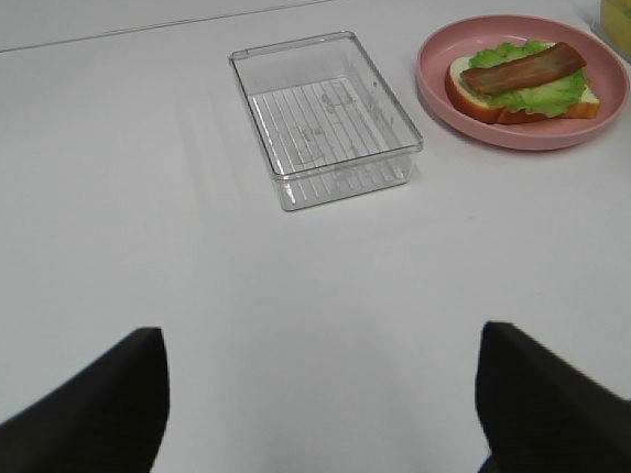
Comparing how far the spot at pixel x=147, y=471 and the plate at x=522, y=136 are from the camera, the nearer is the spot at pixel x=147, y=471.
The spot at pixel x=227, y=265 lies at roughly 43.8 centimetres from the camera.
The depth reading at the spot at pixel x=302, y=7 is 68.9 centimetres.
